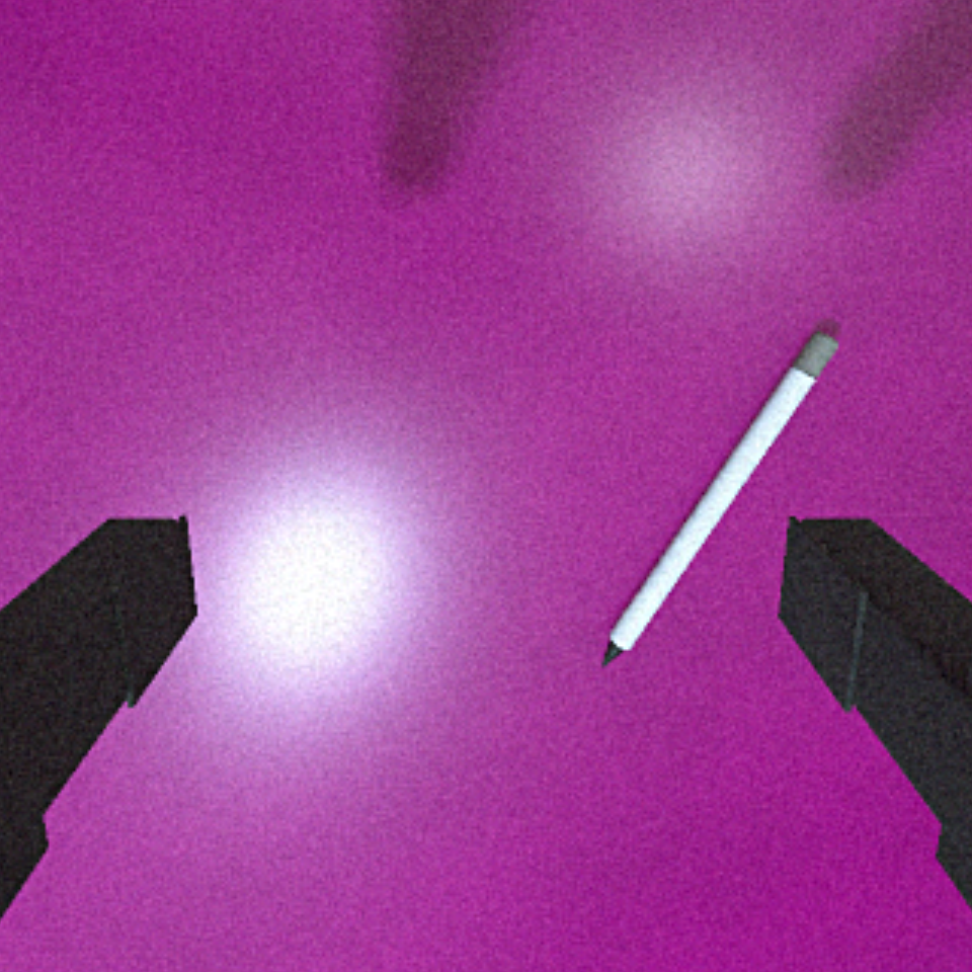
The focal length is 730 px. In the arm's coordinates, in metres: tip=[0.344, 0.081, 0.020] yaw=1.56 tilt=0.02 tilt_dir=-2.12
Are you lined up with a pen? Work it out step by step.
Pen: pixel (721, 493)
Spot straight below the gripper: (490, 403)
Error right in the image ≈ 0.070 m
Error up in the image ≈ -0.025 m
Image right, in the arm's axes = (cos(yaw), sin(yaw)) = (cos(1.56), sin(1.56)) = (0.011, 1.000)
Image up, in the arm's axes = (-sin(yaw), cos(yaw)) = (-1.000, 0.011)
Move = error right × image right + error up × image up = 0.070 × (0.011, 1.000) + (-0.025) × (-1.000, 0.011) = (0.026, 0.070) m
Target = tip + move = (0.344, 0.081) + (0.026, 0.070) = (0.370, 0.151) m
Length of the move = √(0.026² + 0.070²) = 0.075 m
Lined up (within 0.02 m)? 0.075 ≥ 0.02, so no
